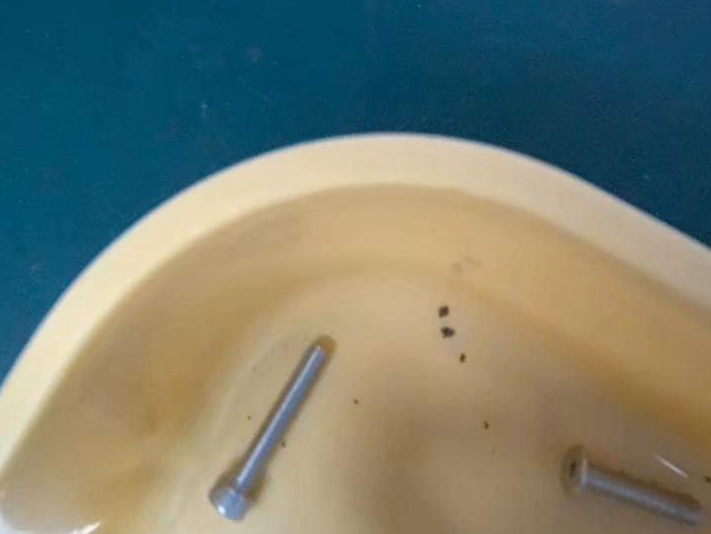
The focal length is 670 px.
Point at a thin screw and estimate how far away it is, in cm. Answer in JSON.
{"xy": [582, 478], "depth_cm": 13.4}
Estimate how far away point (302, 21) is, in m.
0.154
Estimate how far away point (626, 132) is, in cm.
14.8
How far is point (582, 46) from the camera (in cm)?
15.1
